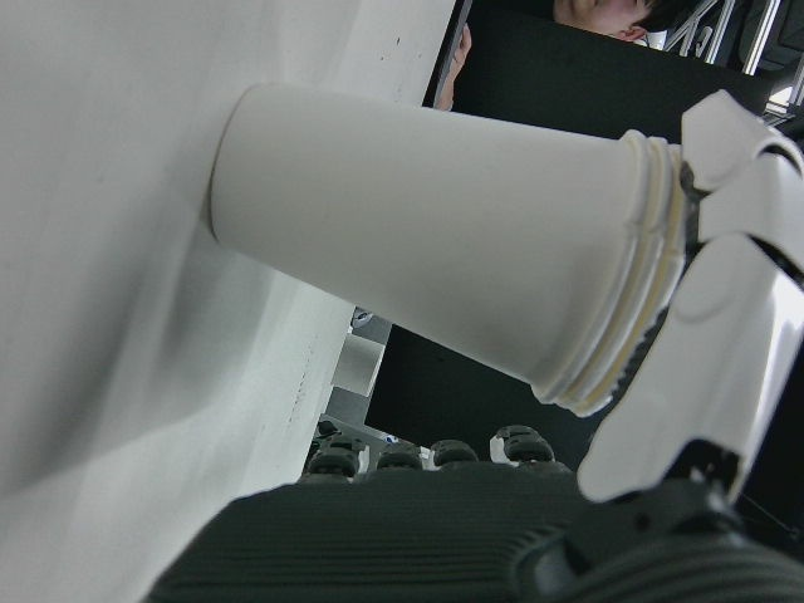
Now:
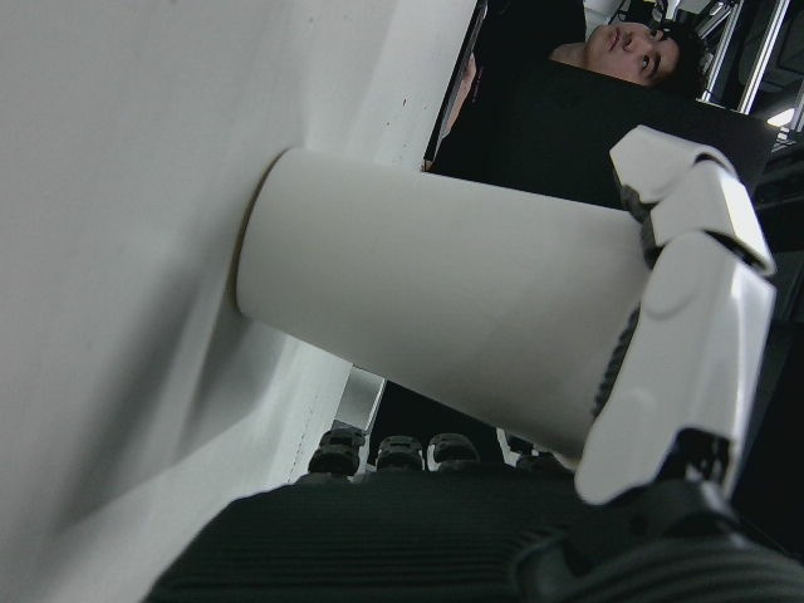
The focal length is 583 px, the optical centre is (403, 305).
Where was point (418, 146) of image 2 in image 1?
[415, 92]
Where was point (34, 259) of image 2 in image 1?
[51, 64]
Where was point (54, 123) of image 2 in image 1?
out of view
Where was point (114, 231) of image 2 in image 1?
[122, 66]
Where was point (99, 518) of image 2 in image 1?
[110, 371]
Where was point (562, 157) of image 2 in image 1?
[557, 117]
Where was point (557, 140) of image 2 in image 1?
[552, 99]
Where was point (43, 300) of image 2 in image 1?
[58, 111]
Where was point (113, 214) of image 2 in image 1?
[121, 47]
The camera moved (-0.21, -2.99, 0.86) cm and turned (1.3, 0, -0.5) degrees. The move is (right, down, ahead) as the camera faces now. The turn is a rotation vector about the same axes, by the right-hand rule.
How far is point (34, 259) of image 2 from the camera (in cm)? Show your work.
Match in image 1: (51, 64)
Lens distortion: small
Without the rotation = (51, 64) rotated by (-1.3, 0, 0.5) degrees = (56, 76)
Disparity in y = 76 - 259 = -183 px
Pixels from centre = 76 - 305 = -229 px
Depth = (focal length * move down - pixels from centre * move ahead) / disparity = (583 * (-2.99) - (-229) * 0.86) / (-183) = (-1743.17 - (-196.94)) / (-183) = -1546.23 / (-183) = 8.4 cm
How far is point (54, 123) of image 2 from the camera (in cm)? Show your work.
Match in image 1: out of view, so can't triangulate
Depth by eye ≈ 7.9 cm
